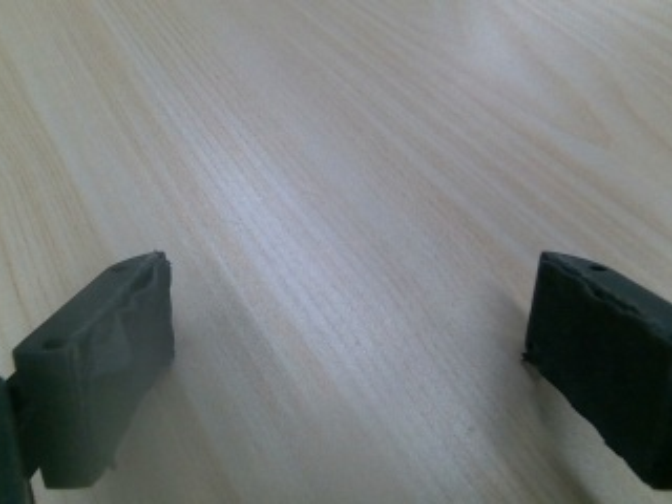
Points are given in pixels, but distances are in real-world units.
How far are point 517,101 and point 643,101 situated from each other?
3.8cm

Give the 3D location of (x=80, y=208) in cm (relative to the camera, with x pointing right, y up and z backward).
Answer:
(-6.8, 1.1, -11.7)

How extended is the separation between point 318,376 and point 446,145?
0.075m

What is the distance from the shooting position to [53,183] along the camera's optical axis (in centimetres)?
12.0

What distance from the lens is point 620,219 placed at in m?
0.122

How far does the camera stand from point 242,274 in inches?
4.33

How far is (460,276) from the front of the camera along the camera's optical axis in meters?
0.112

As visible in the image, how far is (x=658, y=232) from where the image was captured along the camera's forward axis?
0.121 meters

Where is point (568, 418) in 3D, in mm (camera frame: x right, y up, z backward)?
(48, -35, -98)

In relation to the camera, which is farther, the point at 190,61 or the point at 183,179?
the point at 190,61

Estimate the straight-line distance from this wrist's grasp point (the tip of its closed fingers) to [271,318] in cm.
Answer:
2.1

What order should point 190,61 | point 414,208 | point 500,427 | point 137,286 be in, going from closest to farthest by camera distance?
1. point 137,286
2. point 500,427
3. point 414,208
4. point 190,61

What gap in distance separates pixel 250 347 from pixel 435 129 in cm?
8.2

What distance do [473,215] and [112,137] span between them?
0.341ft

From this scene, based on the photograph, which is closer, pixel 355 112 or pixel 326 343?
pixel 326 343

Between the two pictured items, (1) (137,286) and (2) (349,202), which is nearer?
(1) (137,286)

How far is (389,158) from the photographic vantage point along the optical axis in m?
0.129

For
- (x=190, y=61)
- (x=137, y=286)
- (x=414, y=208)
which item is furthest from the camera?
(x=190, y=61)

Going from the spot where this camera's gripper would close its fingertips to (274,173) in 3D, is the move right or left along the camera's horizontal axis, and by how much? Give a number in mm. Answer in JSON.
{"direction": "left", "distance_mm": 19}

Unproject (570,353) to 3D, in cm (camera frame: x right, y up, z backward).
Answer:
(3.7, -1.6, -7.4)

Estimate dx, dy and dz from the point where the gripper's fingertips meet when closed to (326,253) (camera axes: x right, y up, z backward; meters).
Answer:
(-0.005, 0.006, -0.001)

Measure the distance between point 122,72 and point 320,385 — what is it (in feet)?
0.382

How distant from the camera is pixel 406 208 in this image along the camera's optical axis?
121 mm

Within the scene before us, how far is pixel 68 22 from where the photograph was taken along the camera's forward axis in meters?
0.153

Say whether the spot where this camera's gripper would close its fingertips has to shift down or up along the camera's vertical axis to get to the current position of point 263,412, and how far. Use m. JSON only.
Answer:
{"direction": "down", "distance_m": 0.027}

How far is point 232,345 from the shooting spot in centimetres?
10.2

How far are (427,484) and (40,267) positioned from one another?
3.99 inches
